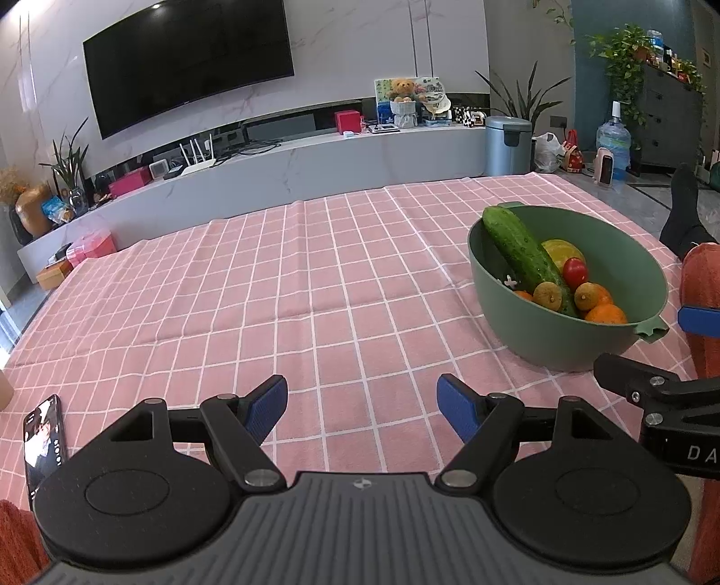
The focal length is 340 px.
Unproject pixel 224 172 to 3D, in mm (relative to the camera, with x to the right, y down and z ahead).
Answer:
(-694, -645, 1515)

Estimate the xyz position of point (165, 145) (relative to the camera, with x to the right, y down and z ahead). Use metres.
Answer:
(-1.137, -0.896, 1.556)

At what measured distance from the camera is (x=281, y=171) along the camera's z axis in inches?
62.15

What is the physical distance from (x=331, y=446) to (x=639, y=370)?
7.94 inches

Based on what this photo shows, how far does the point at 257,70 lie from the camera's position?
4.474ft

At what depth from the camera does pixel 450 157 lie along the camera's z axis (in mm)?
1665

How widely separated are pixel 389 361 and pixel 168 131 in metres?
1.950

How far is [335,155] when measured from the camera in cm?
158.1

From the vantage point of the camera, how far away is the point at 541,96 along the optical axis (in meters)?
1.606

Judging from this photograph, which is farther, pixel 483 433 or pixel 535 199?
pixel 535 199

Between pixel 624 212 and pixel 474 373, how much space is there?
5.809ft

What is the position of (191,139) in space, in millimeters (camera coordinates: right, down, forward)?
(-955, -896, 1554)

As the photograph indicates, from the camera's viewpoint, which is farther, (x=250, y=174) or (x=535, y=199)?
(x=250, y=174)

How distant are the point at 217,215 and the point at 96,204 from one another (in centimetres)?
87.4

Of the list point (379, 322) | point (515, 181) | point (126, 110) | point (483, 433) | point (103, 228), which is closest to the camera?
point (483, 433)

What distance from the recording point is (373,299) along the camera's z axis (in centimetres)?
35.5

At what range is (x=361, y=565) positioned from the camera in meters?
0.041

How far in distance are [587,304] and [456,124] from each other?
174.4 centimetres

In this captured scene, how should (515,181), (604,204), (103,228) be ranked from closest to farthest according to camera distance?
(604,204), (515,181), (103,228)

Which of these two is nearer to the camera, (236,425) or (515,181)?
(236,425)

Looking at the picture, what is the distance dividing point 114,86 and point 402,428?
6.908 feet

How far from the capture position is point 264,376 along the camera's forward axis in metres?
0.286

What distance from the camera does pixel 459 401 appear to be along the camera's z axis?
0.114m
